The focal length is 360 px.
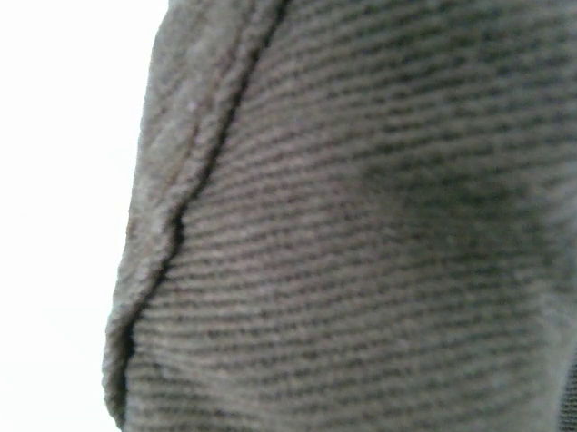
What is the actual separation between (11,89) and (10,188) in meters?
0.034

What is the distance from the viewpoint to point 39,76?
0.399 ft

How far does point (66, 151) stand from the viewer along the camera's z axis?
0.400 ft

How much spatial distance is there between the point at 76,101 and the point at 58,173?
0.084 feet

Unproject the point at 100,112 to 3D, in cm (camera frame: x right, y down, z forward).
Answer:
(-6.3, -3.4, 11.9)

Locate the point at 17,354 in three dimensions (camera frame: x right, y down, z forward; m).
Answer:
(-0.099, 0.050, 0.130)

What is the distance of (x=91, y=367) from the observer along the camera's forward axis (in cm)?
12.6

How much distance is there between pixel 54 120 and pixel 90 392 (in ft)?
0.316

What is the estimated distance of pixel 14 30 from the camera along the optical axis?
0.399 feet

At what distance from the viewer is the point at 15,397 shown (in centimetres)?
13.1

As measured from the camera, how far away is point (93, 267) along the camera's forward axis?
0.123m

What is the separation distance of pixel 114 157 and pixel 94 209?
0.063ft

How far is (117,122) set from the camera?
119mm

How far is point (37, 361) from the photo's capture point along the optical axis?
0.423 feet

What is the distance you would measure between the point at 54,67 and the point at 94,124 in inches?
0.94

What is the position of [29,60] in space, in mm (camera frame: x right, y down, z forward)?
(-88, -53, 122)

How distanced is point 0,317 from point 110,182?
0.066 m

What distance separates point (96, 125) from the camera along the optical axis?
0.393 ft
